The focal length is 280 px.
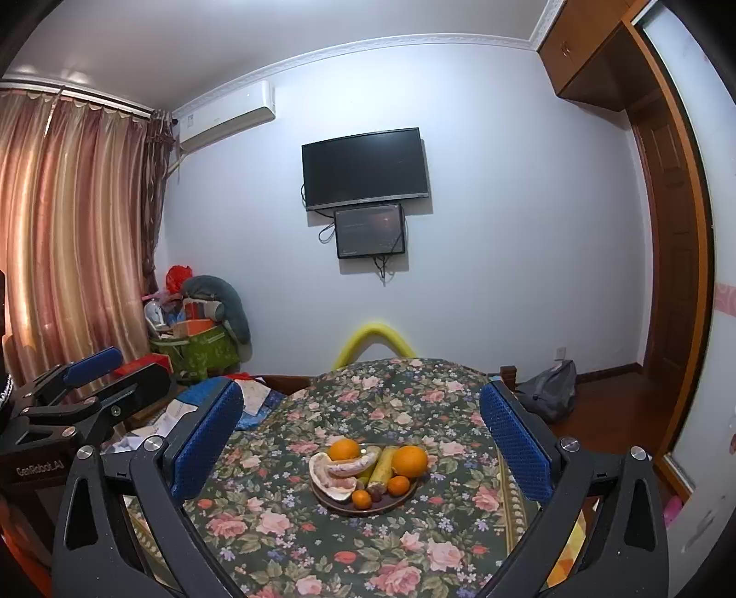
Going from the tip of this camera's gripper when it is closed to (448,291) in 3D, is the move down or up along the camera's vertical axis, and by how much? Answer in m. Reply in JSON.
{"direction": "up", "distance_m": 0.116}

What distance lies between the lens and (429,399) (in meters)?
0.741

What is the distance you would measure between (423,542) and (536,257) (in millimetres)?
1674

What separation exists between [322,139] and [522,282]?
1540 mm

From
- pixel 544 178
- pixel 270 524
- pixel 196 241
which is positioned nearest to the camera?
pixel 270 524

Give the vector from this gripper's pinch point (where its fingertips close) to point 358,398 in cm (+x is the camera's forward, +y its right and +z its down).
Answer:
(67.0, -0.5, 23.3)

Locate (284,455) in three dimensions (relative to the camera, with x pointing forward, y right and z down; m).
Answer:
(0.529, -0.159, 0.317)

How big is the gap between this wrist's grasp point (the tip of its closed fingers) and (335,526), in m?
0.376

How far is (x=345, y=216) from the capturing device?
5.211ft

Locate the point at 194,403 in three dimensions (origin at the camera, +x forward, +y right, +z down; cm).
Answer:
(100.3, -69.3, 41.1)

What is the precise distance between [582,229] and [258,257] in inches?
85.58

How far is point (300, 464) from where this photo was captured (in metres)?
0.497

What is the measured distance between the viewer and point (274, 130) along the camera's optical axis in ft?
5.394

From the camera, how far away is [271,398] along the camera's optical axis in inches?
45.93

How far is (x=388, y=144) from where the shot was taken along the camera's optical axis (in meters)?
1.468

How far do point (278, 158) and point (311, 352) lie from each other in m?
1.333

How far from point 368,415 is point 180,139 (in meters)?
2.359

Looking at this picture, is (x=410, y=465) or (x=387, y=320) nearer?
(x=410, y=465)

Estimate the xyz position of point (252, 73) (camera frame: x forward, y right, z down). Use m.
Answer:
(1.560, -0.834, -1.812)

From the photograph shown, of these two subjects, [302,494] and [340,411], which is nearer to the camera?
[302,494]

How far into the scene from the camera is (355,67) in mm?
1454

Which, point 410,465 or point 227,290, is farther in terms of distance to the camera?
point 227,290

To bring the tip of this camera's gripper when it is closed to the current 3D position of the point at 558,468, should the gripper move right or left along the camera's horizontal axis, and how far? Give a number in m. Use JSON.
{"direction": "right", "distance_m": 0.052}

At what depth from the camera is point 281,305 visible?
6.033 ft

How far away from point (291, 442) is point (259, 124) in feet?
6.610

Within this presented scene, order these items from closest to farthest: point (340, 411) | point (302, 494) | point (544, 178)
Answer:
point (302, 494) < point (340, 411) < point (544, 178)

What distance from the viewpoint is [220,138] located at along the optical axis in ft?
5.686
